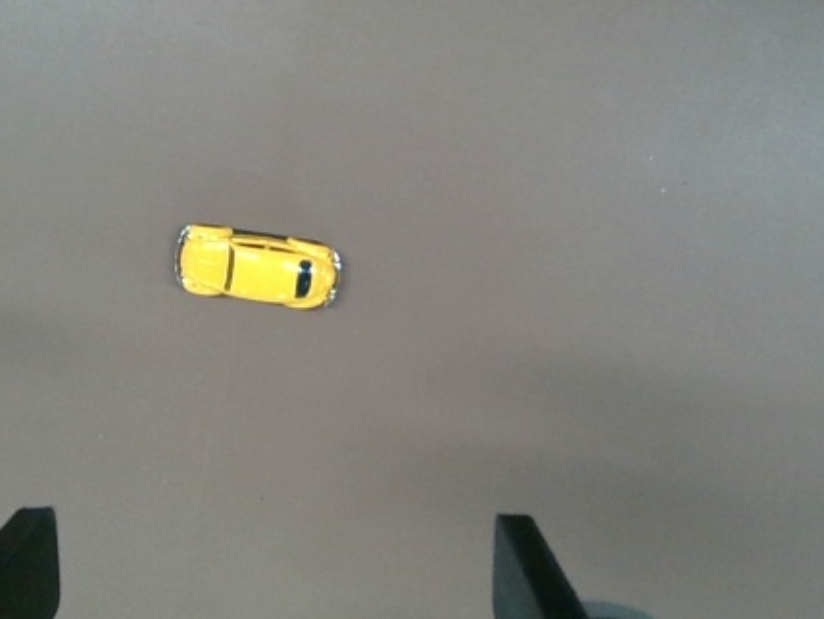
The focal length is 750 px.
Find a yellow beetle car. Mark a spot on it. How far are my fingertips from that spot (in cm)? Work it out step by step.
Where the fingertips would meet: at (282, 529), depth: about 16.4 cm
Yellow beetle car: at (221, 260), depth: about 49.6 cm
Forward = object depth - fingertip depth = 49.6 - 16.4 = 33.2 cm
Right of the fingertips: about -6.2 cm
Down from the fingertips: about -5.9 cm
Straight-line distance = sqrt(forward^2 + right^2 + down^2) = sqrt(33.2^2 + (-6.2)^2 + (-5.9)^2) = 34.3 cm
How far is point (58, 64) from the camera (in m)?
0.510
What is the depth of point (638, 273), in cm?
51.4
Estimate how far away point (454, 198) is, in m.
0.513
